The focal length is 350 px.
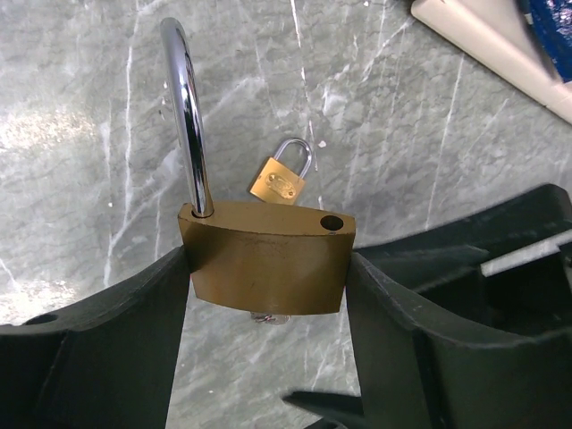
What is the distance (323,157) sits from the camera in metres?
0.290

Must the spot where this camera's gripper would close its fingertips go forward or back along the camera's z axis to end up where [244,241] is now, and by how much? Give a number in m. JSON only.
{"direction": "back", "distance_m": 0.021}

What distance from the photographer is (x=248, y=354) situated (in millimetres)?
287

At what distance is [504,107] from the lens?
38.4cm

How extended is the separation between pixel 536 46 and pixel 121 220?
1.358ft

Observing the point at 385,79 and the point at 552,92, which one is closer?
the point at 385,79

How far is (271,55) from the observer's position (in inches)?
10.11

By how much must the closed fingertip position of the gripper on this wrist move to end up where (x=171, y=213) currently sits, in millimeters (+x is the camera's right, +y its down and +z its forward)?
(-73, -20, 93)

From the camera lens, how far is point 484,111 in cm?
37.0

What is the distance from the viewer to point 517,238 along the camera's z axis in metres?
0.145

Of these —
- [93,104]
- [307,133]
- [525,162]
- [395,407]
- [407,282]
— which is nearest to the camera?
[395,407]

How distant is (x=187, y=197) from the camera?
246 millimetres

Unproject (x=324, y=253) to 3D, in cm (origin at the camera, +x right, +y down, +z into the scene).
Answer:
(1.5, 1.4, 13.0)

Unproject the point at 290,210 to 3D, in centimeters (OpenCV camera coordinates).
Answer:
(0.2, -0.2, 13.4)

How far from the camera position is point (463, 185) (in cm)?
37.3

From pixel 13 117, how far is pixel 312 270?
0.191 meters

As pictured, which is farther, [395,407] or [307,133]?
[307,133]

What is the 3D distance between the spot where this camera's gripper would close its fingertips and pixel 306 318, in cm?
17.6

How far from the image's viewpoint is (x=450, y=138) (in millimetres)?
354

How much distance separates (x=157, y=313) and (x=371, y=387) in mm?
67

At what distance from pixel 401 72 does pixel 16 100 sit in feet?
0.950

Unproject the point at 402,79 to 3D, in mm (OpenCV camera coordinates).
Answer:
(107, -125, 315)

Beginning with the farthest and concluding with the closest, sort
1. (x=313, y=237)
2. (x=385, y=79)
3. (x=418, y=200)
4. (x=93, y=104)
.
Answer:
1. (x=418, y=200)
2. (x=385, y=79)
3. (x=93, y=104)
4. (x=313, y=237)

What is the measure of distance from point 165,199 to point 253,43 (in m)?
0.128

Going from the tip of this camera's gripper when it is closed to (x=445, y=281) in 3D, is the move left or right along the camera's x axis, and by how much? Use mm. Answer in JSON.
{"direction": "right", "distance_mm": 83}

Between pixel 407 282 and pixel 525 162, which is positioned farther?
pixel 525 162

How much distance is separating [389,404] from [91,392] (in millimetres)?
68
